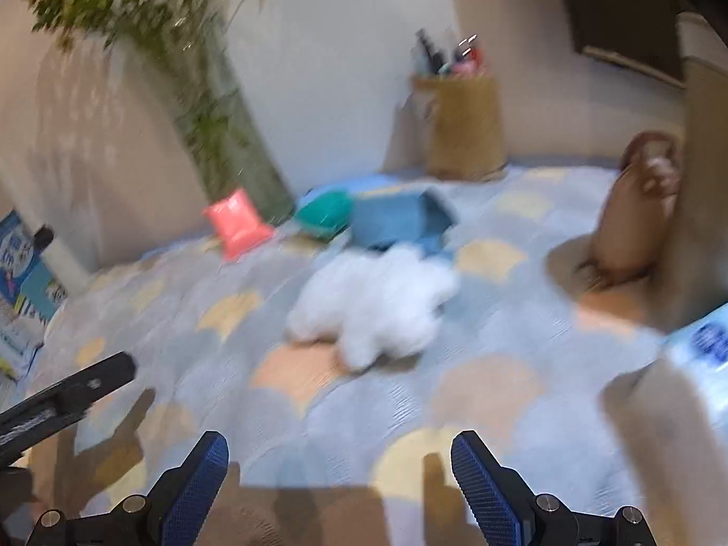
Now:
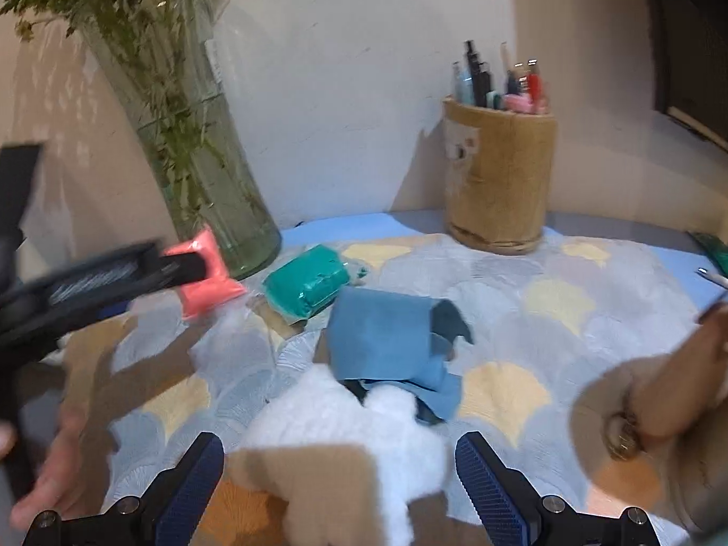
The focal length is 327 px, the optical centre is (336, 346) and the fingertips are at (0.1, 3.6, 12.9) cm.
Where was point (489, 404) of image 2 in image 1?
[478, 263]
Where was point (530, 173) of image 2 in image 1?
[482, 117]
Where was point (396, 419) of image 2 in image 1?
[411, 256]
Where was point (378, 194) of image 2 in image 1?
[370, 159]
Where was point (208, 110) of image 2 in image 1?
[229, 103]
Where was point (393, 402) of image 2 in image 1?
[406, 249]
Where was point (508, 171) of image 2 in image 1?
[466, 117]
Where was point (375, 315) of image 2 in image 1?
[383, 205]
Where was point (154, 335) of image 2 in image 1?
[199, 280]
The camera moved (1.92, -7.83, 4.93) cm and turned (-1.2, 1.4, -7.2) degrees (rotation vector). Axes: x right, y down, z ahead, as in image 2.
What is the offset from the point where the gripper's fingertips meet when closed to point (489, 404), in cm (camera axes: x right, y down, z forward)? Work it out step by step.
Same point in image 1: (478, 263)
Lens distortion: too large to triangulate
Depth by eye: about 15.6 cm
Right of the camera: about 8.0 cm
Down from the camera: about 3.0 cm
Offset = (right, down, depth) - fingertips = (8.0, 3.0, 15.6) - (0.1, 3.6, 12.9) = (7.9, -0.6, 2.7) cm
Would closing now pinch that exact spot? no
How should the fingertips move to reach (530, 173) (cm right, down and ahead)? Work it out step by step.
Same point in image 1: (482, 117)
Lens distortion: too large to triangulate
Depth by eye: about 18.0 cm
Right of the camera: about 13.8 cm
Down from the camera: about -12.4 cm
Offset = (right, down, depth) - fingertips = (13.8, -12.4, 18.0) - (0.1, 3.6, 12.9) = (13.7, -16.0, 5.1) cm
Would closing now pinch that exact spot? no
